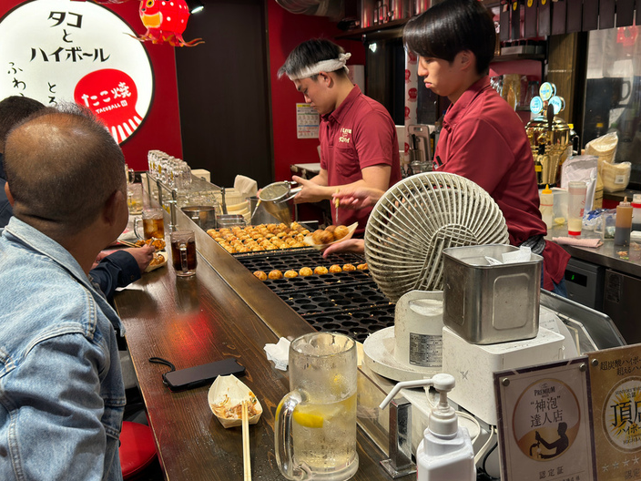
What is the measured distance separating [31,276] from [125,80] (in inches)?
250

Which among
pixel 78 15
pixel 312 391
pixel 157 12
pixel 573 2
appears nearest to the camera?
pixel 312 391

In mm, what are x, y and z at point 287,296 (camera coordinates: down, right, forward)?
(188, -109, 2068)

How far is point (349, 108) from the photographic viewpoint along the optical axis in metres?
3.43

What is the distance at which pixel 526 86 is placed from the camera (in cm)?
448

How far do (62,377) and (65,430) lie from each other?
0.23 feet

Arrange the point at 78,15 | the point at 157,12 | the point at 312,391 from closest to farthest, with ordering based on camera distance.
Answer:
the point at 312,391 → the point at 157,12 → the point at 78,15

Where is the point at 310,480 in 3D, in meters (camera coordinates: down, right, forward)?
(0.40, -0.01, 1.02)

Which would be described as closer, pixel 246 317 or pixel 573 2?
pixel 246 317

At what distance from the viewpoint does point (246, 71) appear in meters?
7.30

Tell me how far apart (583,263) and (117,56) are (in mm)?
5536

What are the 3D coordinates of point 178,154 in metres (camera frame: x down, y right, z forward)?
(-0.97, -1.60, 7.06)

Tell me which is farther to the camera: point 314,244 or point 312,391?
point 314,244

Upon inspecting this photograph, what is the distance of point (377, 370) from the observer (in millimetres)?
1280

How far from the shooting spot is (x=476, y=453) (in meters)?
0.95

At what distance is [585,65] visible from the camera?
4.07 m

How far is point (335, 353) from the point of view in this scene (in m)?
1.01

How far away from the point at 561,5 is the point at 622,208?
1.36m

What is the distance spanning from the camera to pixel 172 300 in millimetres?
2104

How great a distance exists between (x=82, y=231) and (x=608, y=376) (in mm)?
890

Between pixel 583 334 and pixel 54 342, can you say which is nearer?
pixel 54 342

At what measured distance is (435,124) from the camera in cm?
556

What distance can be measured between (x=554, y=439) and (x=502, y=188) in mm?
1403
